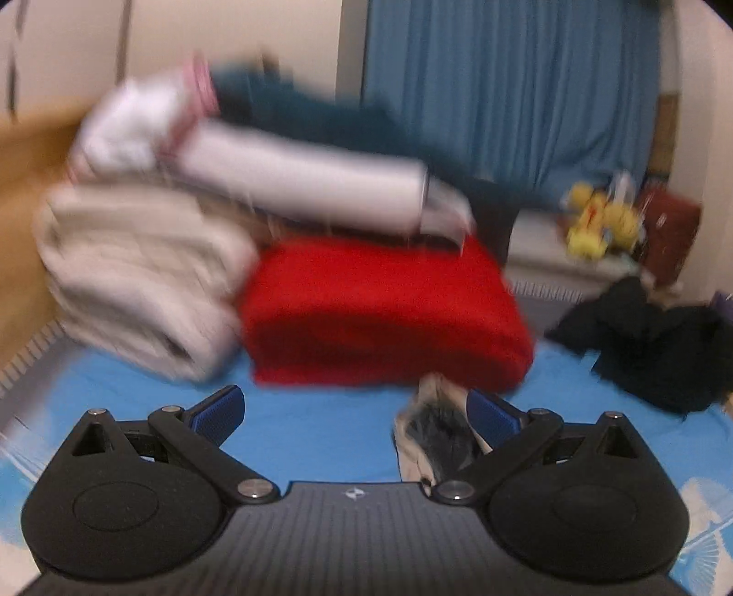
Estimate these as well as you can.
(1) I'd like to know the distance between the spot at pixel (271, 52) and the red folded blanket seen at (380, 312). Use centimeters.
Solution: 84.9
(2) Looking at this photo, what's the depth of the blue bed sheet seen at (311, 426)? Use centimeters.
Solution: 58.0
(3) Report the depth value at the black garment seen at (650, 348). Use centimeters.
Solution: 66.8
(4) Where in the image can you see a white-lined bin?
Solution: no white-lined bin in view
